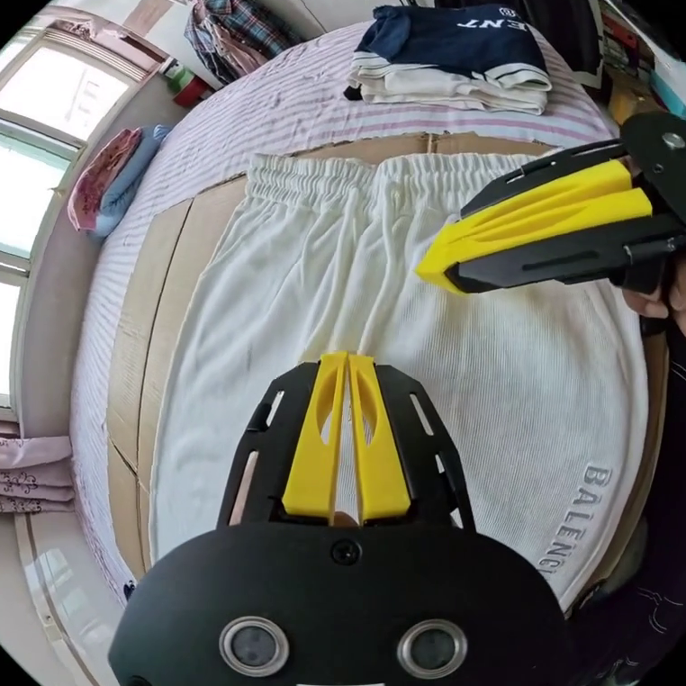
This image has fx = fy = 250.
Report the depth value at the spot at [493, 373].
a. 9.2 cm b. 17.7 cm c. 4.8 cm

b

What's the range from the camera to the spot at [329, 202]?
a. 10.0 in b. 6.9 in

a

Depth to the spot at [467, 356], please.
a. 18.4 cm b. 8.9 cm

a

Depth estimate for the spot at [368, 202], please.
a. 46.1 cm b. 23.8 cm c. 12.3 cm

b

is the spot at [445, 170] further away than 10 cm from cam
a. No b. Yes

b

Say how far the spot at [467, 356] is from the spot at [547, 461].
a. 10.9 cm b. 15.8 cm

a

